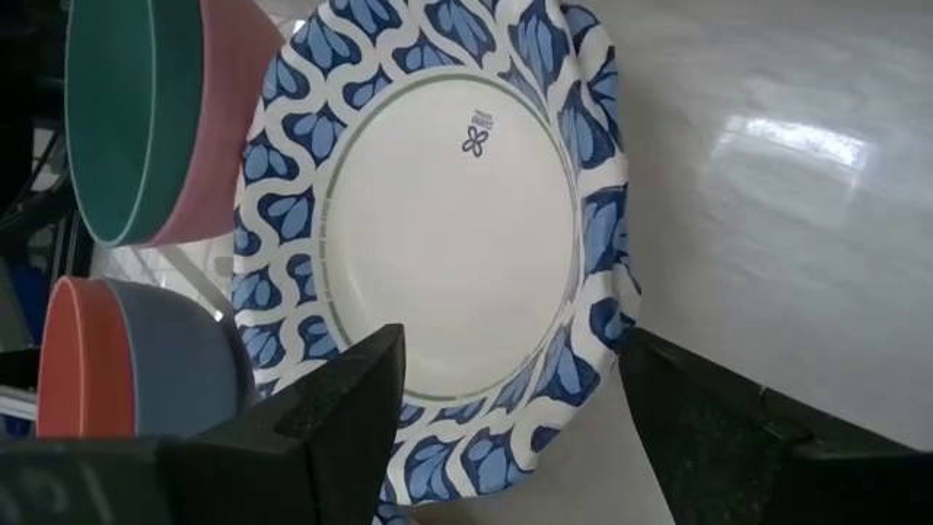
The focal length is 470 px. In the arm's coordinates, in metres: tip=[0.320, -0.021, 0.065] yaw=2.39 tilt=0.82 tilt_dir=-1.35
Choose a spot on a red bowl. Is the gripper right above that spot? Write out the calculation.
Red bowl: pixel (85, 365)
Where the gripper would land: (606, 333)
Gap right in the image ~ -0.225 m
Gap up in the image ~ -0.021 m
Image right, in the arm's axes = (cos(yaw), sin(yaw)) = (cos(2.39), sin(2.39)) = (-0.731, 0.683)
Image up, in the arm's axes = (-sin(yaw), cos(yaw)) = (-0.683, -0.731)
Move = gap right * image right + gap up * image up = -0.225 * (-0.731, 0.683) + (-0.021) * (-0.683, -0.731) = (0.179, -0.138) m
Target = tip + move = (0.320, -0.021) + (0.179, -0.138) = (0.499, -0.159) m
Distance to move = sqrt(0.179**2 + (-0.138)**2) = 0.226 m
Lined up (within 0.02 m)? 0.226 >= 0.02, so no
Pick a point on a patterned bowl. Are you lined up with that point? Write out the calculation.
Patterned bowl: pixel (432, 191)
Where the gripper would land: (606, 333)
Gap right in the image ~ -0.065 m
Gap up in the image ~ 0.052 m
Image right, in the arm's axes = (cos(yaw), sin(yaw)) = (cos(2.39), sin(2.39)) = (-0.731, 0.683)
Image up, in the arm's axes = (-sin(yaw), cos(yaw)) = (-0.683, -0.731)
Move = gap right * image right + gap up * image up = -0.065 * (-0.731, 0.683) + 0.052 * (-0.683, -0.731) = (0.012, -0.082) m
Target = tip + move = (0.320, -0.021) + (0.012, -0.082) = (0.332, -0.103) m
Distance to move = sqrt(0.012**2 + (-0.082)**2) = 0.083 m
Lined up (within 0.02 m)? 0.083 >= 0.02, so no
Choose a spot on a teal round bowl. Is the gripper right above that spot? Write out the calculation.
Teal round bowl: pixel (134, 57)
Where the gripper would land: (606, 333)
Gap right in the image ~ -0.263 m
Gap up in the image ~ 0.154 m
Image right, in the arm's axes = (cos(yaw), sin(yaw)) = (cos(2.39), sin(2.39)) = (-0.731, 0.683)
Image up, in the arm's axes = (-sin(yaw), cos(yaw)) = (-0.683, -0.731)
Move = gap right * image right + gap up * image up = -0.263 * (-0.731, 0.683) + 0.154 * (-0.683, -0.731) = (0.087, -0.292) m
Target = tip + move = (0.320, -0.021) + (0.087, -0.292) = (0.407, -0.313) m
Distance to move = sqrt(0.087**2 + (-0.292)**2) = 0.305 m
Lined up (within 0.02 m)? 0.305 >= 0.02, so no
